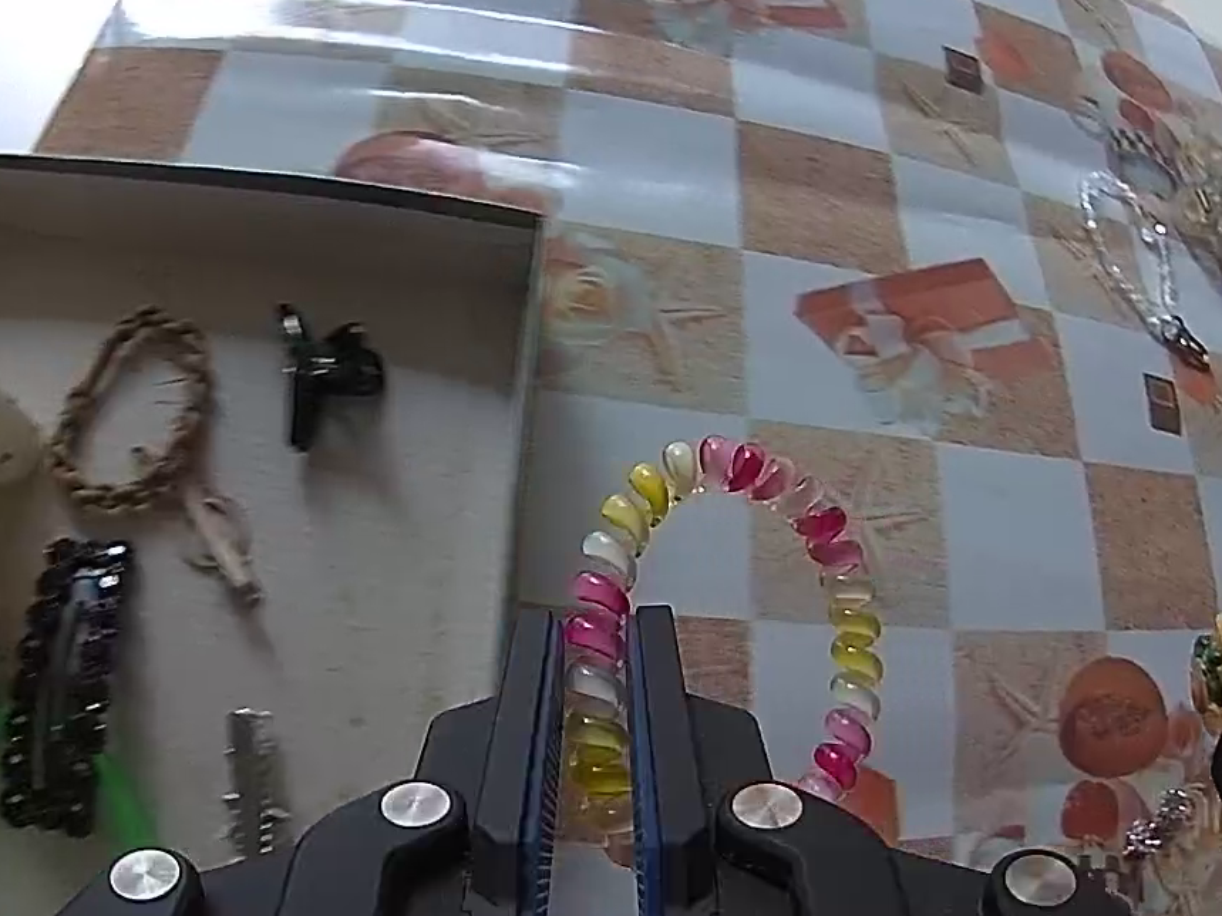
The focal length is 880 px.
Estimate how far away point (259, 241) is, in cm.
25.1
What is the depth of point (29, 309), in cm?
23.5
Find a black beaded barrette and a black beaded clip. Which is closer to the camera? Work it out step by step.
Black beaded barrette: pixel (54, 737), depth ≈ 17.1 cm
Black beaded clip: pixel (330, 364), depth ≈ 22.9 cm
Compare the depths: 17.1 < 22.9
Answer: black beaded barrette
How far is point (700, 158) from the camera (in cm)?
31.4
